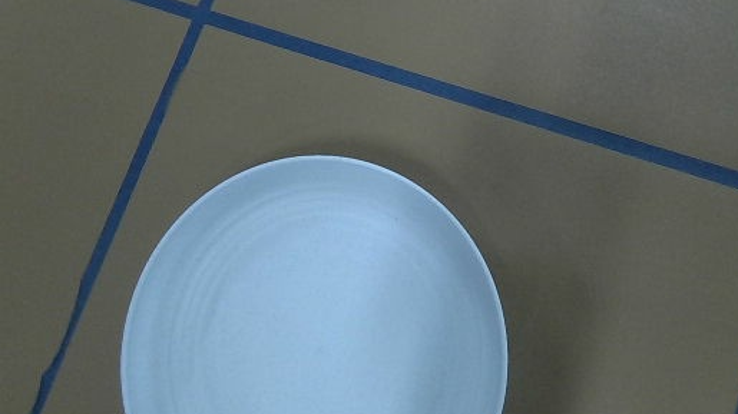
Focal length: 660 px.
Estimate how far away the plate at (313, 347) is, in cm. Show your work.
Actual size ~ 22.8 cm
Edge pixels: (125, 330), (505, 330)
Apparent size = 505 - 125 = 380 px
Depth = focal length * actual size / apparent size = 660 * 22.8 / 380 = 39.6 cm
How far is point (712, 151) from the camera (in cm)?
39.0
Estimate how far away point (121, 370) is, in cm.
42.0
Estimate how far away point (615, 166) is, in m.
0.397
